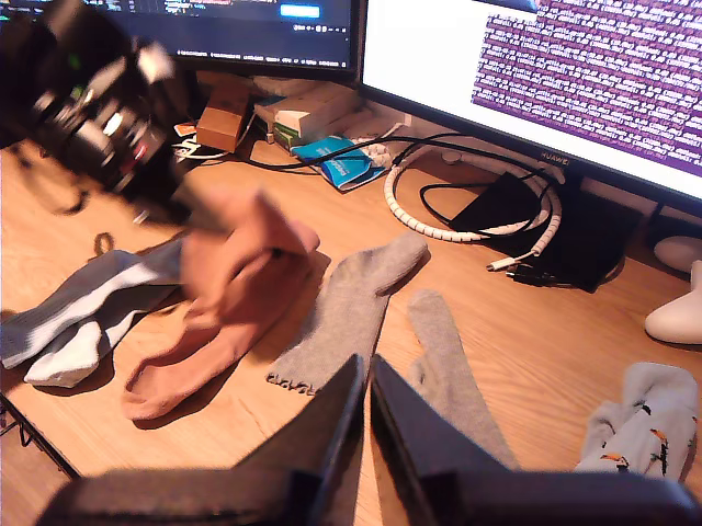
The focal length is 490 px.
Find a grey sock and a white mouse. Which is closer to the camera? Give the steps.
Grey sock: pixel (344, 320), depth ≈ 48.9 cm
White mouse: pixel (678, 251), depth ≈ 54.4 cm
Comparison: 48.9 < 54.4
Closer: grey sock
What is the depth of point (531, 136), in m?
0.53
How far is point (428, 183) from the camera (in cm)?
69.2
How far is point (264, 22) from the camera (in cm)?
62.0
